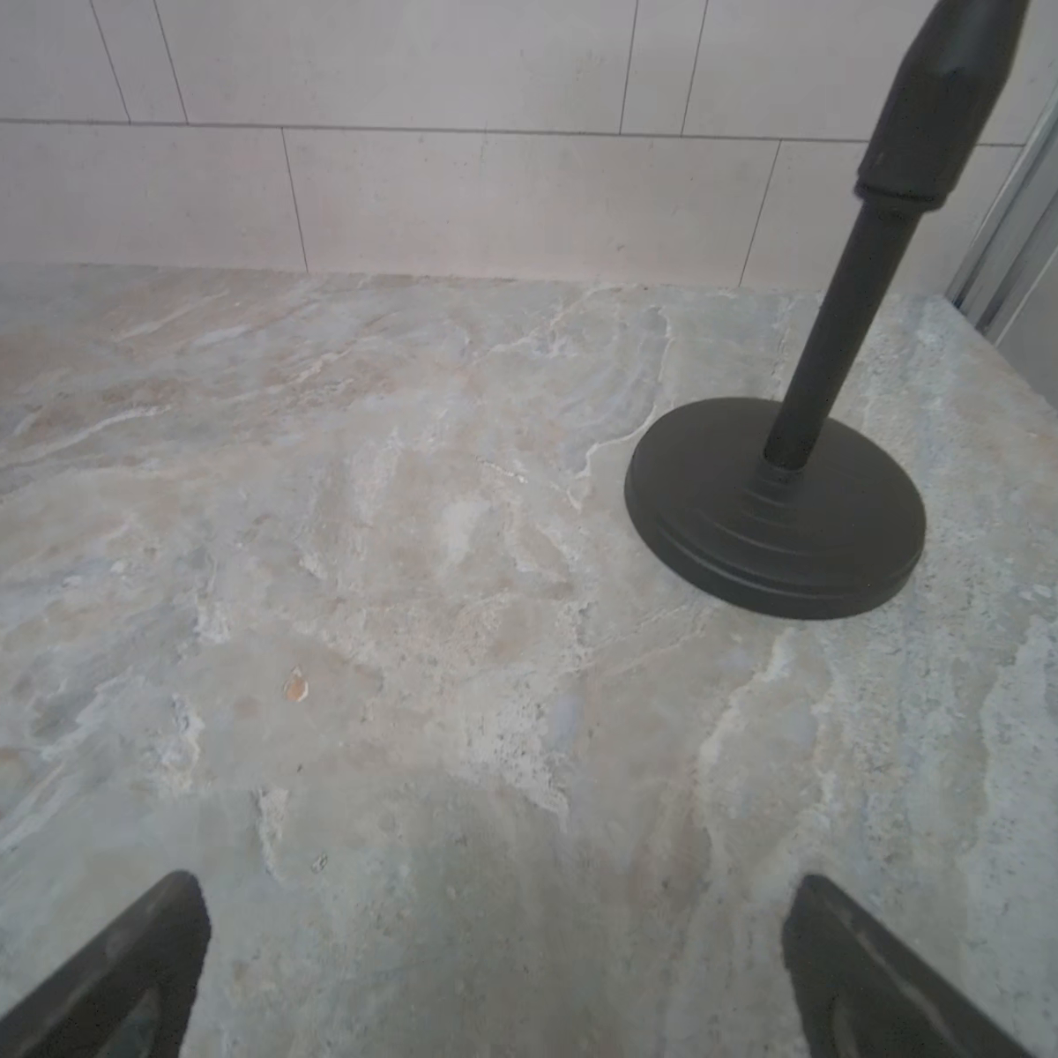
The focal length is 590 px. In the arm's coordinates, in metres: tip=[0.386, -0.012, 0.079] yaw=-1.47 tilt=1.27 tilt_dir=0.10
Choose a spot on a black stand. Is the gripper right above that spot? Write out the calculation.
Black stand: pixel (771, 504)
Where the gripper would land: (490, 1008)
Offset right in the picture ≈ 0.109 m
Offset up in the picture ≈ 0.149 m
Picture right, in the arm's axes = (cos(yaw), sin(yaw)) = (cos(-1.47), sin(-1.47)) = (0.101, -0.995)
Picture up, in the arm's axes = (-sin(yaw), cos(yaw)) = (0.995, 0.101)
Move = offset right × picture right + offset up × picture up = 0.109 × (0.101, -0.995) + 0.149 × (0.995, 0.101) = (0.159, -0.093) m
Target = tip + move = (0.386, -0.012) + (0.159, -0.093) = (0.545, -0.105) m
Length of the move = √(0.159² + (-0.093)²) = 0.184 m
Lined up (within 0.02 m)? 0.184 ≥ 0.02, so no
